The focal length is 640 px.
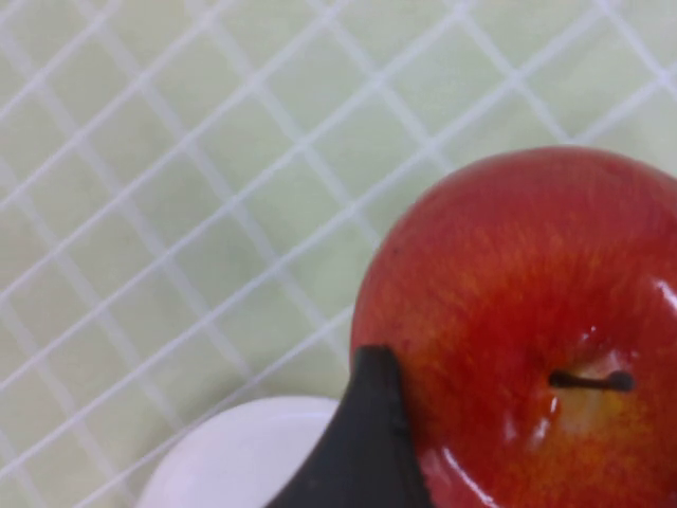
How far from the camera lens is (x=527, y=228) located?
0.358 feet

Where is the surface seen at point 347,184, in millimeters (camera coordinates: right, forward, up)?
(6, 318, 39)

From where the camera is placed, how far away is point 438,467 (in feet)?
0.350

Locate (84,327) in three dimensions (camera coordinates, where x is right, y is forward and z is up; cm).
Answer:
(-14.0, 35.9, -3.6)

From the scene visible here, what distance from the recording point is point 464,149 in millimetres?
303

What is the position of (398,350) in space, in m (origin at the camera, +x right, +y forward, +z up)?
(0.011, 0.112, -0.016)

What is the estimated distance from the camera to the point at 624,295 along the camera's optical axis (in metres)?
0.105

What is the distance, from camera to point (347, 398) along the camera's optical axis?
0.090m

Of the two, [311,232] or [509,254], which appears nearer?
[509,254]

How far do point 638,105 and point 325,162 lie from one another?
0.472 ft

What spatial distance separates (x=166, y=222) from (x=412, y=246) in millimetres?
250

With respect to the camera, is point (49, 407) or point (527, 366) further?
point (49, 407)

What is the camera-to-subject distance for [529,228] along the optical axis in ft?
0.358

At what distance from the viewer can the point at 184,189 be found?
34.1 cm

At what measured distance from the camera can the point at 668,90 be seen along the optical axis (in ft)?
0.912

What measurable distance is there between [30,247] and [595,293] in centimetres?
33.9

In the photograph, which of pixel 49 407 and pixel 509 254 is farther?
pixel 49 407

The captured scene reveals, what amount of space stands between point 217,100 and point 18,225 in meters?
0.140

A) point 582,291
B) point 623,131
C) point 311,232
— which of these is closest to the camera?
point 582,291

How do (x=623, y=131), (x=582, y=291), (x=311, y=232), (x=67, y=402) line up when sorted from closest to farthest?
(x=582, y=291), (x=623, y=131), (x=311, y=232), (x=67, y=402)

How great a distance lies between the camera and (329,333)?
323 millimetres

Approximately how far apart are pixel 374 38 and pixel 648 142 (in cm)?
13.4

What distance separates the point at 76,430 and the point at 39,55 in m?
0.212
